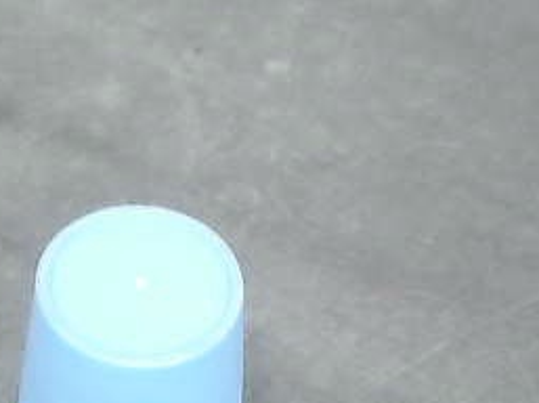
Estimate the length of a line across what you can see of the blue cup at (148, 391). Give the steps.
Physical size ~ 6.5 cm
Edges: (19, 389), (239, 393)
Size in the image = sqrt((239 - 19)**2 + (393 - 389)**2) = 220 px
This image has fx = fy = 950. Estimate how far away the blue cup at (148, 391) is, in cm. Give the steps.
Depth = focal length * physical size / size in the image = 950 * 6.5 / 220 = 28.1 cm
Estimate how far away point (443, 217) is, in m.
0.431
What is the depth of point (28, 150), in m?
0.432
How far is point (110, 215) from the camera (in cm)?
27.2
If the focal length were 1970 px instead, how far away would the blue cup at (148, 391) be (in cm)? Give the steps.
Depth = focal length * physical size / size in the image = 1970 * 6.5 / 220 = 58.2 cm
